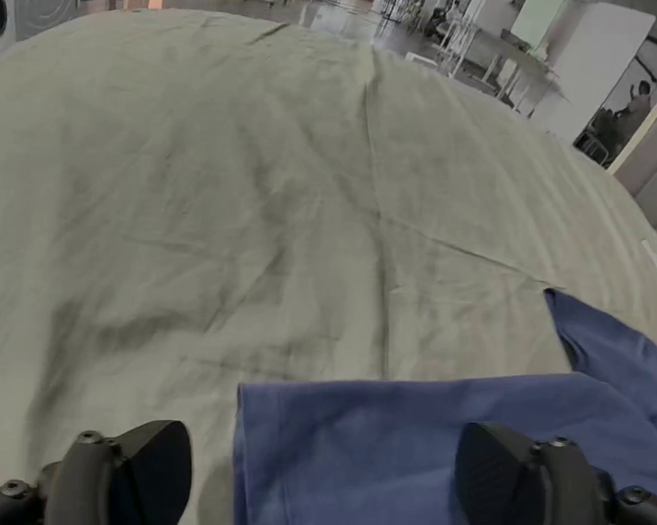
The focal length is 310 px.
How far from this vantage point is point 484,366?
0.176 meters

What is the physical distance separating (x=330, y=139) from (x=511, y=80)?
14.457 ft

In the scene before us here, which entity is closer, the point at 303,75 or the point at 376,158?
the point at 376,158

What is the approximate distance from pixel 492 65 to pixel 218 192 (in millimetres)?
4999

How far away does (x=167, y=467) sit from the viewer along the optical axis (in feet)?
0.235

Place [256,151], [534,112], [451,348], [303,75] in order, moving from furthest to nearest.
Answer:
1. [534,112]
2. [303,75]
3. [256,151]
4. [451,348]

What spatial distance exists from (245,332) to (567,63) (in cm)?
384.1

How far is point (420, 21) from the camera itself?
17.686 ft

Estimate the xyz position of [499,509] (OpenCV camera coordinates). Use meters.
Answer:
(0.047, 0.066, 0.059)

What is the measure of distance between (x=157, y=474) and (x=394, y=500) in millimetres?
98

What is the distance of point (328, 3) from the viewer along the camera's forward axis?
4786 mm

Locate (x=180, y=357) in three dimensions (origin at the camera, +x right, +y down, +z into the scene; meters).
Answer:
(-0.068, 0.043, 0.130)

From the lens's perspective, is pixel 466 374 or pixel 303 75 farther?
pixel 303 75

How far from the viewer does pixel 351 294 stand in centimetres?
18.1

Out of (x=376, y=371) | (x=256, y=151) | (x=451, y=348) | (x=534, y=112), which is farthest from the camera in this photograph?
(x=534, y=112)

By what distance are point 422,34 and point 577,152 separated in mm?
6310

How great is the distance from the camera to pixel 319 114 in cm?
32.2

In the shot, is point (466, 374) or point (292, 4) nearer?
point (466, 374)

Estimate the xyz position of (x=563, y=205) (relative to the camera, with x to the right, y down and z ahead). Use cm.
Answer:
(37.1, -9.5, 40.8)

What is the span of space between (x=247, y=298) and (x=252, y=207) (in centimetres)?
7.0

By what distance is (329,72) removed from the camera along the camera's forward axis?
17.21 inches

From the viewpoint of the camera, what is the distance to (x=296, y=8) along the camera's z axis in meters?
3.819

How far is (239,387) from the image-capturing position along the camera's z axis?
0.124 meters
